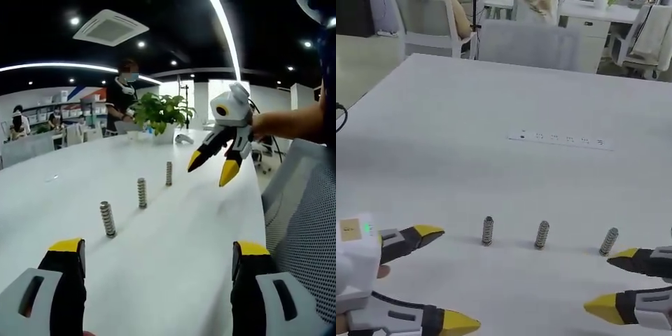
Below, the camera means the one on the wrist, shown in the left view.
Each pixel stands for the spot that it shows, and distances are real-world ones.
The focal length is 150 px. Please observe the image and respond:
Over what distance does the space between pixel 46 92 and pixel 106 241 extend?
5323 mm

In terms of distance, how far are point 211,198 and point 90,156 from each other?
0.591 metres

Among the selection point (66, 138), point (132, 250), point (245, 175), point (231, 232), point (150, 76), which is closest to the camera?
point (132, 250)

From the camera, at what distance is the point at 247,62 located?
307.9 centimetres

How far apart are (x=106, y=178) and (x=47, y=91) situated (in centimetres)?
511.8

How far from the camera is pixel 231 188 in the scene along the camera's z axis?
0.345m

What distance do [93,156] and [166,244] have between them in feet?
1.982

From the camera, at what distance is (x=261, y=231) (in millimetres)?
197

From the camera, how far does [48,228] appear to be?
181 mm

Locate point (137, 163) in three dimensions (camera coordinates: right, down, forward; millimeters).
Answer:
(-111, -17, 535)

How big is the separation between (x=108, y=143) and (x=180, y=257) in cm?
93.4

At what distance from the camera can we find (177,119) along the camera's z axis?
2.854ft

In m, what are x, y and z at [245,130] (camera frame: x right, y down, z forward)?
(0.153, -0.075, 0.259)

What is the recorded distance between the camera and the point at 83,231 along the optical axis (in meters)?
0.194

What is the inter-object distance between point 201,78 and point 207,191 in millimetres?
5483

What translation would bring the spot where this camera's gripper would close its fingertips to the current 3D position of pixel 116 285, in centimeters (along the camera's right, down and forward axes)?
(-5.4, 6.6, 0.3)

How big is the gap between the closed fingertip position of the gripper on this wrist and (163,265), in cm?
6.6

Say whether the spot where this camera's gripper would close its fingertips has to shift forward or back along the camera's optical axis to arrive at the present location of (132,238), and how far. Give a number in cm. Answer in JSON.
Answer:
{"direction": "forward", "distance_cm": 8.0}

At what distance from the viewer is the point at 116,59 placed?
3.336 m

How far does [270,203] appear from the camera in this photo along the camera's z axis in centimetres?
28.4

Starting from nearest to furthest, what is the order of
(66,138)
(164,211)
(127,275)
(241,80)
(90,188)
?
1. (127,275)
2. (164,211)
3. (90,188)
4. (66,138)
5. (241,80)

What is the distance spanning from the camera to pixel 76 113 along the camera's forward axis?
155.07 inches

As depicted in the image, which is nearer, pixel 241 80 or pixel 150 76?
pixel 241 80

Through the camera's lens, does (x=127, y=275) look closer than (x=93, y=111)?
Yes

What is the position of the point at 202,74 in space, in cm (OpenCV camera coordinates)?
(127.1, -336.5, 447.4)

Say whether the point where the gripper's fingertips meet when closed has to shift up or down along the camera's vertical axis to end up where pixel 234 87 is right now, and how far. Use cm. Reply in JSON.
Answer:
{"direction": "up", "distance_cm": 22.2}
